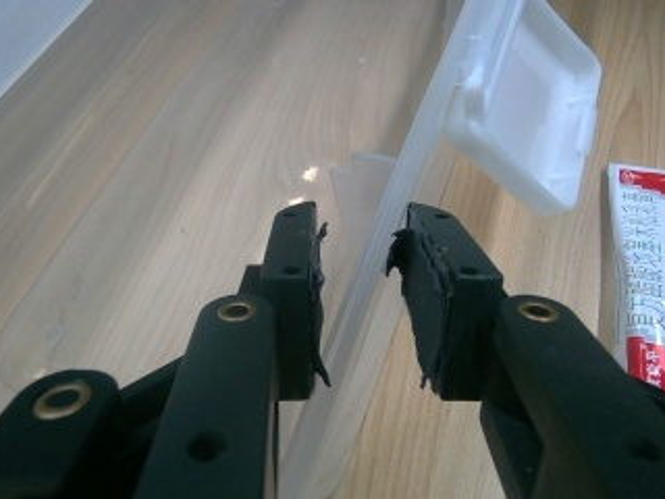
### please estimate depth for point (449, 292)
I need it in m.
Roughly 0.080 meters from the viewpoint.

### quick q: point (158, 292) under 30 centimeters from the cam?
yes

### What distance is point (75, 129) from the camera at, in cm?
Maybe 27.9 centimeters.

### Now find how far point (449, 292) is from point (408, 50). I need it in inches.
I get 8.8 inches.

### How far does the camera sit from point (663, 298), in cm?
Roughly 16.2 centimeters.

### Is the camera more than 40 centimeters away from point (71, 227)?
no

